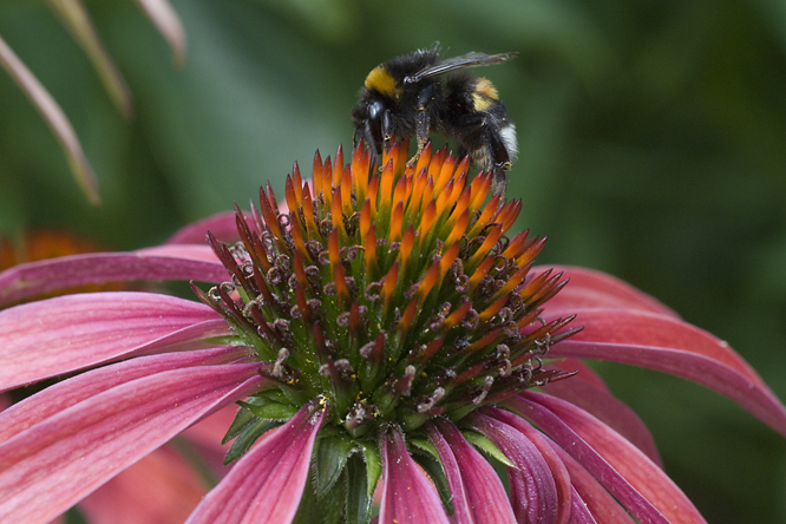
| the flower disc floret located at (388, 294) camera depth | 0.105 m |
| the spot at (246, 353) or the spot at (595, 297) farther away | the spot at (595, 297) |
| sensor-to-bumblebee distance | 0.126 m |
